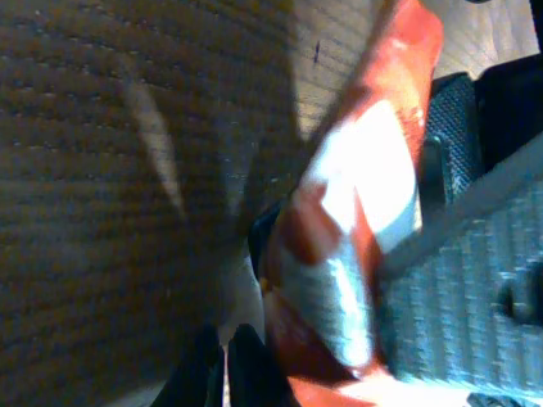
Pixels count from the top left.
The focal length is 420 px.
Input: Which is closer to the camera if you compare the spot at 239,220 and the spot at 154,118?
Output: The spot at 154,118
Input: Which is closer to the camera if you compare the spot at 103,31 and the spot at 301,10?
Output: The spot at 103,31
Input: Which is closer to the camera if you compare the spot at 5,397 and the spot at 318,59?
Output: The spot at 5,397
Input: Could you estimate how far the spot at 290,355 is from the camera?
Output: Approximately 7.2 centimeters
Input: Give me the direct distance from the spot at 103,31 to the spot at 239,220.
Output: Approximately 5.2 centimeters
